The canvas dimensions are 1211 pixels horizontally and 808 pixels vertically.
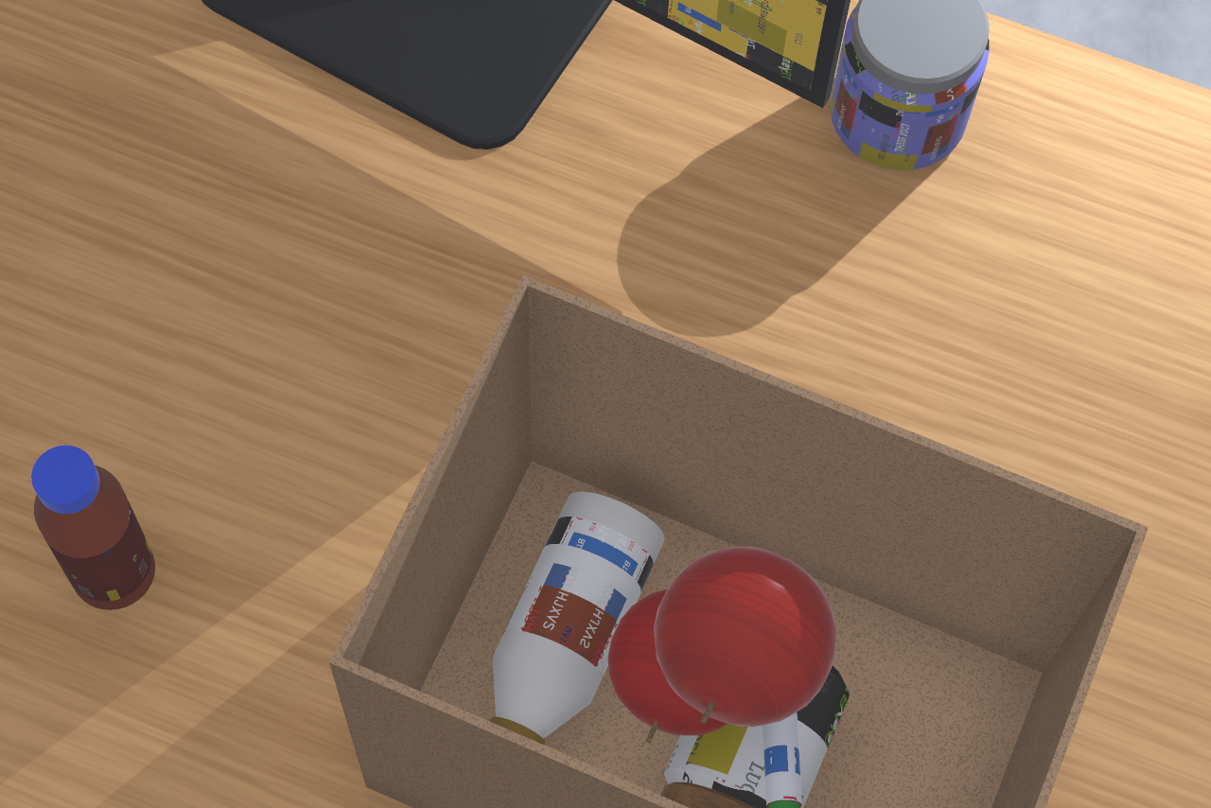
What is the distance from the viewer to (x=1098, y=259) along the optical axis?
1.341m

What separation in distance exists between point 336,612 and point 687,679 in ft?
0.869

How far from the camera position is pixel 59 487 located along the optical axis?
1.127 m

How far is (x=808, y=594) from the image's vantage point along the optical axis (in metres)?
1.054

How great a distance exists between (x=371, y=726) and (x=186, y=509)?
0.236 meters

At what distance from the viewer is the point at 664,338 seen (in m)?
1.074

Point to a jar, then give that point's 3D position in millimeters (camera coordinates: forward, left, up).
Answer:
[908, 79], at (1271, -161, 173)

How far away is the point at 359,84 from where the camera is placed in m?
1.365

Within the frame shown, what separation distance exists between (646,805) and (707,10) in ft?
1.494

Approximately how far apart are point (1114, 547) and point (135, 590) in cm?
50.3

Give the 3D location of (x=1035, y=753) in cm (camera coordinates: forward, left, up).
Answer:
(109.3, -19.7, -16.0)

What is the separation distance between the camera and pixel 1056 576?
3.687 feet

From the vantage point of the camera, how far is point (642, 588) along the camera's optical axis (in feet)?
4.032

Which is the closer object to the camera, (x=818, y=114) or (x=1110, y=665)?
(x=1110, y=665)

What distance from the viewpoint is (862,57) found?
1283 millimetres

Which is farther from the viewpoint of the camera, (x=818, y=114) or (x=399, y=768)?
(x=818, y=114)

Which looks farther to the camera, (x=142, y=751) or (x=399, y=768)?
(x=142, y=751)

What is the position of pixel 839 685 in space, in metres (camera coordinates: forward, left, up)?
(1.181, -0.116, -0.139)
